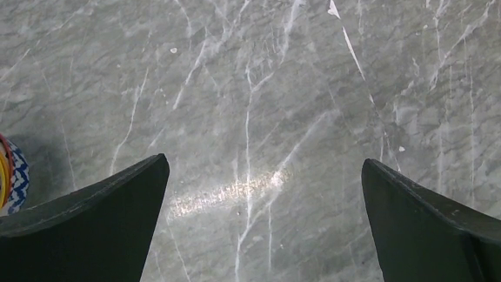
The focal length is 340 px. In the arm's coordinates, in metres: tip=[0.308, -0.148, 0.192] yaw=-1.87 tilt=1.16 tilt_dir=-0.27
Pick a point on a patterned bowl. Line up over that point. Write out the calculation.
Patterned bowl: pixel (18, 185)
Going straight down, the gripper lands at: (287, 196)
Gap right in the image ≈ -0.240 m
Gap up in the image ≈ 0.004 m
Image right, in the arm's axes = (cos(yaw), sin(yaw)) = (cos(-1.87), sin(-1.87)) = (-0.295, -0.956)
Image up, in the arm's axes = (-sin(yaw), cos(yaw)) = (0.956, -0.295)
Move = gap right × image right + gap up × image up = -0.240 × (-0.295, -0.956) + 0.004 × (0.956, -0.295) = (0.075, 0.228) m
New position = tip + move = (0.308, -0.148) + (0.075, 0.228) = (0.383, 0.080) m
Distance to move = √(0.075² + 0.228²) = 0.240 m
Already lined up (within 0.02 m)? 0.240 ≥ 0.02, so no
